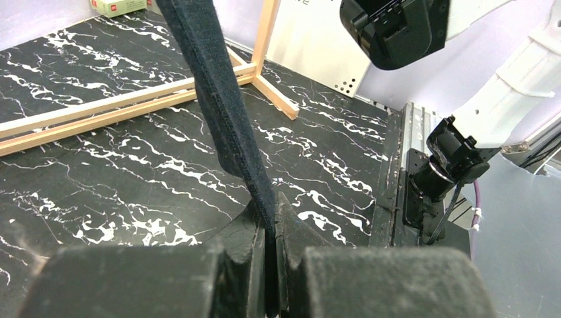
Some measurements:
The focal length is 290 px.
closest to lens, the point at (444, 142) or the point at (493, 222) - The point at (444, 142).
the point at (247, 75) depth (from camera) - 23.3 in.
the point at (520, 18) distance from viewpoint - 21.3 in.
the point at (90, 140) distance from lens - 16.5 in.
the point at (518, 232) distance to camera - 20.2 in.
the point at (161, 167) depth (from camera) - 16.5 in.
